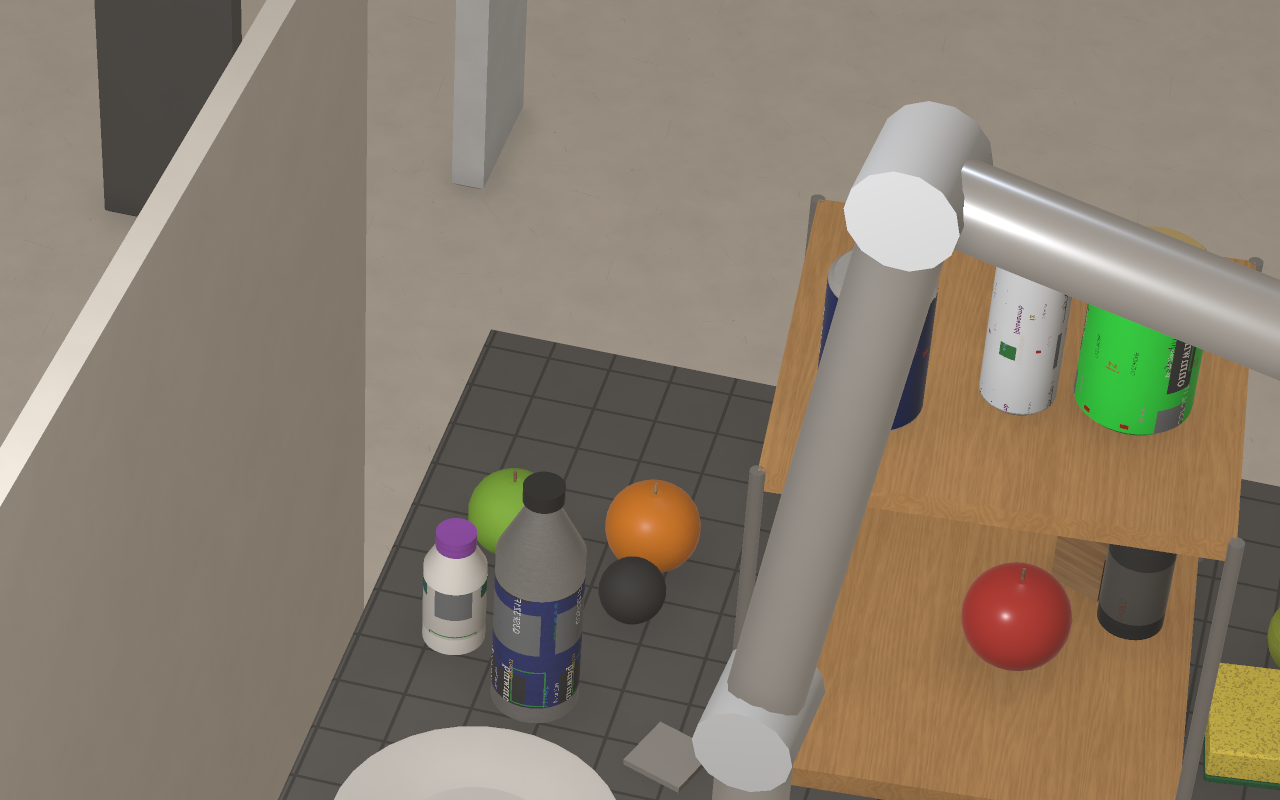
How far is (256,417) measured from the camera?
2.798m

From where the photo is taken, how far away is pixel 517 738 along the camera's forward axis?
2.657 metres

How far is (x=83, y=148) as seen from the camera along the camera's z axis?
14.479 ft

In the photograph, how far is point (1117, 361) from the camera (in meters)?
2.488

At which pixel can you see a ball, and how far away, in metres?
(632, 590), 2.748 metres

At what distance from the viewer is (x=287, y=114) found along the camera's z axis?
2.714 meters

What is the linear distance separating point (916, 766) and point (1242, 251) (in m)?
1.846

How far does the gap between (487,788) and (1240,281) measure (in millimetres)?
781

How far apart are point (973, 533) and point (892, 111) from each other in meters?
1.765

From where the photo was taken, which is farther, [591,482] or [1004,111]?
[1004,111]

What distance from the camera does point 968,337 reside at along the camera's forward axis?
260.1 centimetres

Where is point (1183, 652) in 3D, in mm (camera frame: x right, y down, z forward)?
(404, 188, 2764)

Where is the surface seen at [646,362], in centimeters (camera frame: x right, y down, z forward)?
(0.5, -3.0, 301.9)

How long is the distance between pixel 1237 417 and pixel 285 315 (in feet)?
2.414

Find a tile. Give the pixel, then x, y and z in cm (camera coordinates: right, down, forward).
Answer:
(665, 757), at (1.8, 25.7, 267.0)

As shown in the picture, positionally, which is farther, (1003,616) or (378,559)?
(378,559)

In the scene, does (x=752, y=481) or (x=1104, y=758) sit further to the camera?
(x=1104, y=758)

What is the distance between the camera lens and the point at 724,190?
4416mm

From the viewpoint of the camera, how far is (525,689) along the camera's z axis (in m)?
2.676
